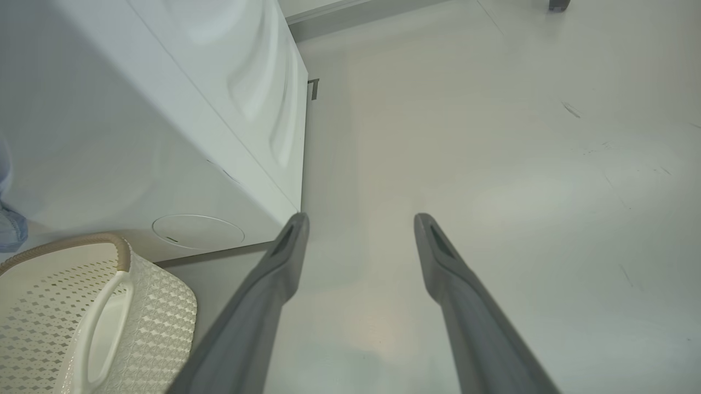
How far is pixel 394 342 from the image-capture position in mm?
293

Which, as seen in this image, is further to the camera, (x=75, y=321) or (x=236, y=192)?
(x=75, y=321)

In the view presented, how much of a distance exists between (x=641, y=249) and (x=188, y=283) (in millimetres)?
585

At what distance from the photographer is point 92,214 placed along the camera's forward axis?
0.953 ft

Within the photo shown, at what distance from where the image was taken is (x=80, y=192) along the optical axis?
25.9 centimetres

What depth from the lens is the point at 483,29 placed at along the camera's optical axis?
1.888 feet

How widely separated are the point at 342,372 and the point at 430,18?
0.798m

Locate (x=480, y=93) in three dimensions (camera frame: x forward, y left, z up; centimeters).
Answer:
(47.3, -23.9, 22.5)

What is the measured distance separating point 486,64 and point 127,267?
2.133ft

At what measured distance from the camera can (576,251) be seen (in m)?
0.296

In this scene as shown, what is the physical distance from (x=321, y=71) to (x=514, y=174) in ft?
1.696

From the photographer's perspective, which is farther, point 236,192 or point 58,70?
point 236,192

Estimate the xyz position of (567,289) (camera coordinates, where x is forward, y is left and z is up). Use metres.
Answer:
(0.278, -0.236, -0.075)

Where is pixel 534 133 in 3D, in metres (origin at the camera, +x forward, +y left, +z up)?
(0.398, -0.284, 0.130)

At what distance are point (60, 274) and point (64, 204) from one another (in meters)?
0.170

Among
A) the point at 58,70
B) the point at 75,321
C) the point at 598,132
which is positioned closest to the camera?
the point at 58,70

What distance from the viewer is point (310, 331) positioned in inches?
12.82

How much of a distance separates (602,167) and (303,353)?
45.0cm

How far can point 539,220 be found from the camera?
32.6cm

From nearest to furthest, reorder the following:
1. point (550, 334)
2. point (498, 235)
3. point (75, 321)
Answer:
point (550, 334), point (498, 235), point (75, 321)

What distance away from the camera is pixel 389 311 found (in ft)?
1.026

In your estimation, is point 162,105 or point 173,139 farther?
point 173,139

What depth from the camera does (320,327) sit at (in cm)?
32.5
